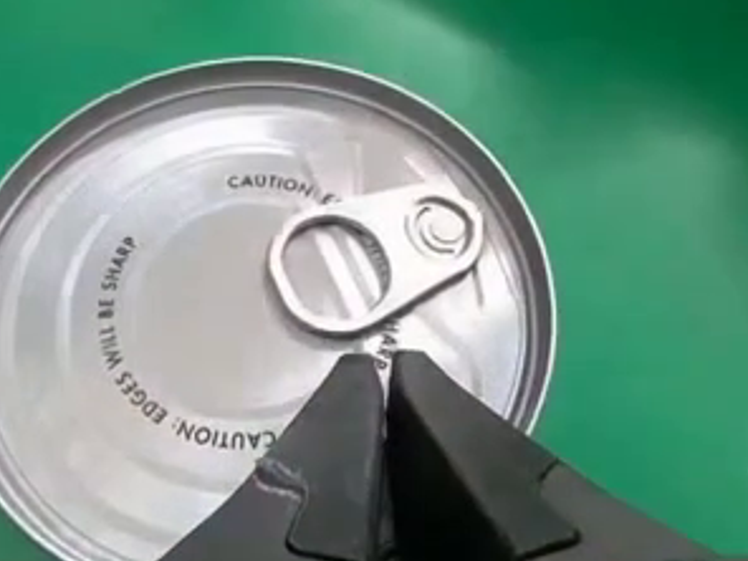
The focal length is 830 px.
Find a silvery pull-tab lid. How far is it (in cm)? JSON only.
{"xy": [420, 226], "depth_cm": 12.0}
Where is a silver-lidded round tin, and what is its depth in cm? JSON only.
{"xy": [135, 367], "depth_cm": 11.4}
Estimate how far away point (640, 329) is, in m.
0.140
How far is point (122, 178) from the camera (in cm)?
12.4
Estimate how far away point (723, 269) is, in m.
0.144
